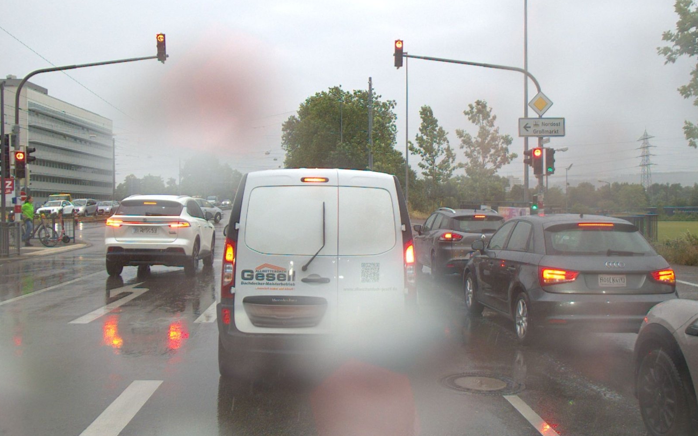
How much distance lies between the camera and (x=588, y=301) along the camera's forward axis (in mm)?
7270

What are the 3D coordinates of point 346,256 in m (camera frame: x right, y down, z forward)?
(-0.02, 0.30, 5.76)

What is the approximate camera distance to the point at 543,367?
7333 millimetres

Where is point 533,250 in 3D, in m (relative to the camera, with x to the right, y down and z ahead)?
(1.98, 0.33, 7.59)

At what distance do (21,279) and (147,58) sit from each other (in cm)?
794

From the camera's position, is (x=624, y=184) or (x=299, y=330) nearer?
(x=299, y=330)

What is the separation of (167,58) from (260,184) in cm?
1797

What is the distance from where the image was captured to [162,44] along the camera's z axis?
22387 millimetres

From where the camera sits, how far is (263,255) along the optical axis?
573 cm

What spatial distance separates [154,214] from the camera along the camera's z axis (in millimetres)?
14091

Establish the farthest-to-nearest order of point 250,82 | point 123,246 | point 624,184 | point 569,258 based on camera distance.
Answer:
point 624,184
point 123,246
point 569,258
point 250,82

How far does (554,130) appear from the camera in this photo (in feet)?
76.2

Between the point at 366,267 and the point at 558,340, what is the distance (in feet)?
8.96

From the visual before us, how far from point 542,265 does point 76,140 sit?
9815 mm

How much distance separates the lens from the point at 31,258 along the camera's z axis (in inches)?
749

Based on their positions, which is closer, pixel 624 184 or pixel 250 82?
pixel 250 82

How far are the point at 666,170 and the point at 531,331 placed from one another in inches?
653

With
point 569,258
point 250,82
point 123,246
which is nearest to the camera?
point 250,82

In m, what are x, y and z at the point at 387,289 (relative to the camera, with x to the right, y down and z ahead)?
(0.31, 0.56, 5.80)

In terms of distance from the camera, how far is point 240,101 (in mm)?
5734

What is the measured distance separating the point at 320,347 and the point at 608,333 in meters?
3.30

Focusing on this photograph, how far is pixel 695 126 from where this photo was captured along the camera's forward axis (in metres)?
18.2

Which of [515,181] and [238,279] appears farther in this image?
[515,181]
